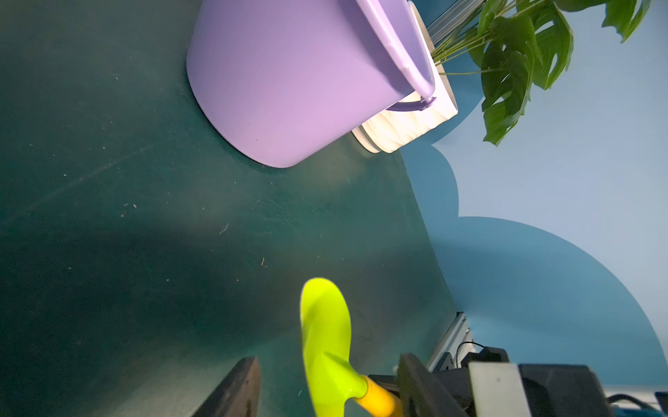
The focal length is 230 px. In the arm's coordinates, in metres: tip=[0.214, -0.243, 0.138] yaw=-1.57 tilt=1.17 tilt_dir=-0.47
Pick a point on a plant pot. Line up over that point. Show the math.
Plant pot: at (390, 129)
Where the gripper would land: (205, 355)
Error right in the picture ≈ 0.233 m
Error up in the picture ≈ 0.356 m
Picture right, in the arm's axes = (cos(yaw), sin(yaw)) = (cos(-1.57), sin(-1.57)) = (0.001, -1.000)
Picture up, in the arm's axes = (-sin(yaw), cos(yaw)) = (1.000, 0.001)
Move = error right × picture right + error up × picture up = 0.233 × (0.001, -1.000) + 0.356 × (1.000, 0.001) = (0.356, -0.233) m
New position = tip + move = (0.214, -0.243) + (0.356, -0.233) = (0.570, -0.476) m
Length of the move = √(0.356² + (-0.233)²) = 0.425 m
Already lined up (within 0.02 m)? 0.425 ≥ 0.02, so no
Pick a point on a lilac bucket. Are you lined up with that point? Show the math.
Lilac bucket: at (297, 67)
Where the gripper would land: (205, 355)
Error right in the picture ≈ -0.023 m, after correcting for the viewing angle (in raw pixels, the point is right of the landing spot)
Error up in the picture ≈ 0.166 m
Picture right, in the arm's axes = (cos(yaw), sin(yaw)) = (cos(-1.57), sin(-1.57)) = (0.001, -1.000)
Picture up, in the arm's axes = (-sin(yaw), cos(yaw)) = (1.000, 0.001)
Move = error right × picture right + error up × picture up = -0.023 × (0.001, -1.000) + 0.166 × (1.000, 0.001) = (0.166, 0.023) m
New position = tip + move = (0.214, -0.243) + (0.166, 0.023) = (0.380, -0.220) m
Length of the move = √(0.166² + 0.023²) = 0.168 m
Lined up (within 0.02 m)? 0.168 ≥ 0.02, so no
